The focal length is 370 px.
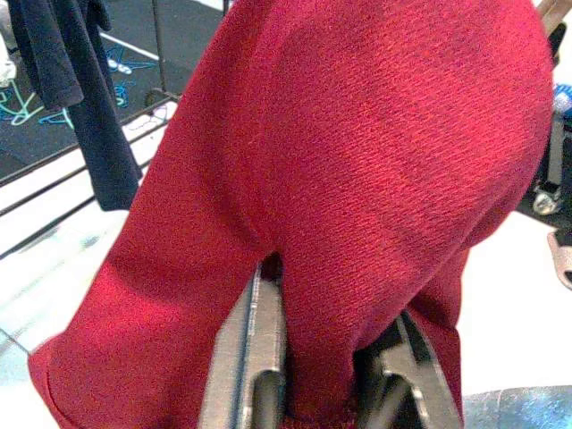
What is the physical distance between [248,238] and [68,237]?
964 mm

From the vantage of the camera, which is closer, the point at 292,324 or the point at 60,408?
the point at 292,324

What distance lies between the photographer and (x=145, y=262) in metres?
0.116

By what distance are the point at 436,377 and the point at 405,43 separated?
0.187 feet

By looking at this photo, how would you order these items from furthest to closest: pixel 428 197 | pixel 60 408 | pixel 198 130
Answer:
pixel 60 408
pixel 198 130
pixel 428 197

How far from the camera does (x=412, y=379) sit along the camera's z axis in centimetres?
6.1

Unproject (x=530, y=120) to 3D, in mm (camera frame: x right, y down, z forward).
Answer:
(41, -15, 60)

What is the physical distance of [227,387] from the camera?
59 mm

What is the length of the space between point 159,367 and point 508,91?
0.125 m

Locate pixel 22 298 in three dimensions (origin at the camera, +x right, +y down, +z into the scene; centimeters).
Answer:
(-61.7, 20.0, 83.5)

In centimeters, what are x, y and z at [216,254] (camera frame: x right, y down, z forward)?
(-2.2, 1.3, 11.3)

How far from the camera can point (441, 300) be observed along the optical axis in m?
0.099

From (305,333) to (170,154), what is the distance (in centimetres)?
6.6

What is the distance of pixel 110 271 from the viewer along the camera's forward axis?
0.404 feet

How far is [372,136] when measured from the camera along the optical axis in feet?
0.194

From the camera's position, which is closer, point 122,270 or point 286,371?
point 286,371

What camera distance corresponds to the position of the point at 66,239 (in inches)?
35.61

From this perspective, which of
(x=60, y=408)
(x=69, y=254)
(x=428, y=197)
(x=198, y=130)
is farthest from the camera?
(x=69, y=254)

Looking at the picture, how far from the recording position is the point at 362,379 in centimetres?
6.5

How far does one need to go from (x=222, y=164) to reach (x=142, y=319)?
0.193 feet

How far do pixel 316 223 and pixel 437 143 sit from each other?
0.080ft

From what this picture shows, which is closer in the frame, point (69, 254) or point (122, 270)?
point (122, 270)

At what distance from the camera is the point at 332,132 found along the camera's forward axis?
62 mm
